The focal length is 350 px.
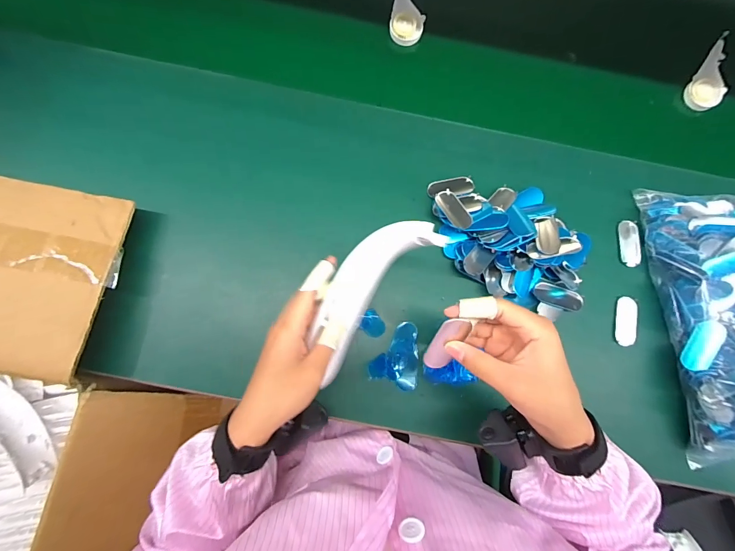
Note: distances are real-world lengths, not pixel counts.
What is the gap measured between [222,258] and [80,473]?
26.3cm

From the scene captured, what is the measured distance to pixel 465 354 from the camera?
27.7 centimetres

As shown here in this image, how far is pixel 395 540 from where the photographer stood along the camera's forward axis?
0.264 metres

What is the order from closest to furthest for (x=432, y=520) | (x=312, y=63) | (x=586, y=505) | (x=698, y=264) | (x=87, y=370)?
1. (x=432, y=520)
2. (x=586, y=505)
3. (x=87, y=370)
4. (x=698, y=264)
5. (x=312, y=63)

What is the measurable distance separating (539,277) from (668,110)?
0.367 metres

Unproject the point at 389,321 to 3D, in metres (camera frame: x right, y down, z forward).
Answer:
(0.026, 0.055, 0.421)

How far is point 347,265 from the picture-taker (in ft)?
1.069

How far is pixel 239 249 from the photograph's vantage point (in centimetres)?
47.6

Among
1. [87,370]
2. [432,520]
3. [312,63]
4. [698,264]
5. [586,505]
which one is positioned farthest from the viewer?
[312,63]

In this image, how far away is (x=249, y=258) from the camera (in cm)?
48.3

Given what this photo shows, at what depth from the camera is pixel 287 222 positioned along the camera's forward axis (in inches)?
20.25

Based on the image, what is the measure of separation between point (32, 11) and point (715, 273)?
94.8cm

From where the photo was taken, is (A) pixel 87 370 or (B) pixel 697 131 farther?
(B) pixel 697 131

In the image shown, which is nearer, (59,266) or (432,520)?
(432,520)

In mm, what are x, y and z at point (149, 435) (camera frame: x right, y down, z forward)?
(-241, 176, 386)

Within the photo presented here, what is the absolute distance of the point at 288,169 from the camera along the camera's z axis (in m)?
0.504

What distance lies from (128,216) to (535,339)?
1.383 ft

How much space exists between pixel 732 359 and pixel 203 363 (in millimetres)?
591

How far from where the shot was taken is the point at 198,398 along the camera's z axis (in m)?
0.421

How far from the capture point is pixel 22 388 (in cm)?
50.2

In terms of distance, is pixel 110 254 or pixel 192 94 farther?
pixel 192 94

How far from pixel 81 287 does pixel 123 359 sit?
0.086m

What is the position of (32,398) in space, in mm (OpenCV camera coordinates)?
(-491, 179, 512)
